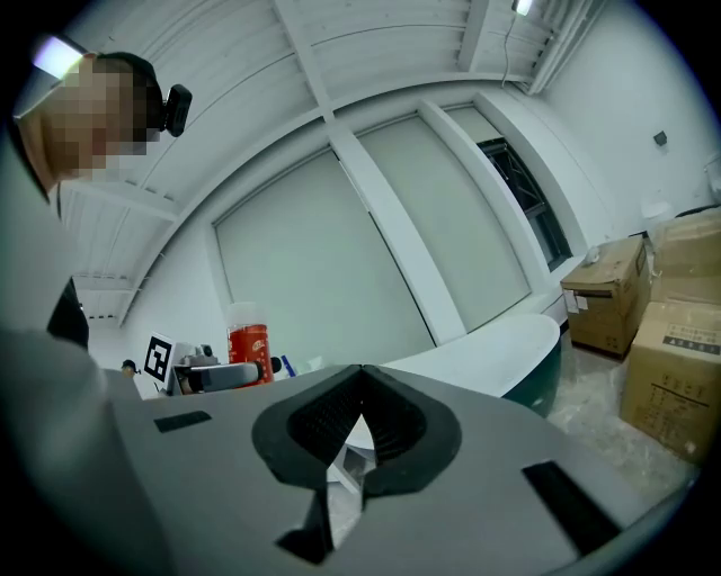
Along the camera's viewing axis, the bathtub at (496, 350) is 95.3 centimetres out.
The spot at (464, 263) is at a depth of 125.6 centimetres.
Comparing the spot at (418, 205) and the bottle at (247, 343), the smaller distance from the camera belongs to the bottle at (247, 343).
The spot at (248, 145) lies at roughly 112.8 centimetres from the camera.
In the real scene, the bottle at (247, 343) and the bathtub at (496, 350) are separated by 137.8 centimetres, point to point.
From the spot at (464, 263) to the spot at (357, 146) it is 135.4 centimetres.
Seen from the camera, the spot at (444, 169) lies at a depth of 130.2 centimetres.
